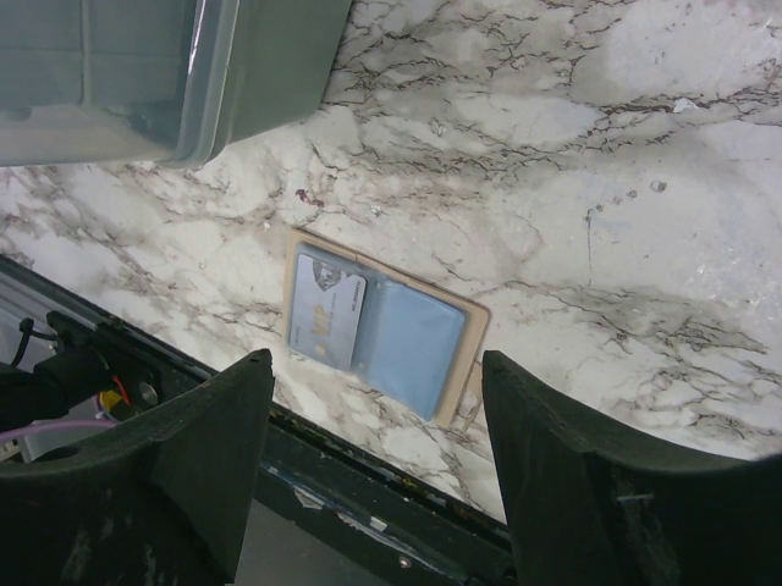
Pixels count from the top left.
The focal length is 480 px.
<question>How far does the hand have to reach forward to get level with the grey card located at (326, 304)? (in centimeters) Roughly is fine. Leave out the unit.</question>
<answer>14</answer>
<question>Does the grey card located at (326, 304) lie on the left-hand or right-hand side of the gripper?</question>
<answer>left</answer>
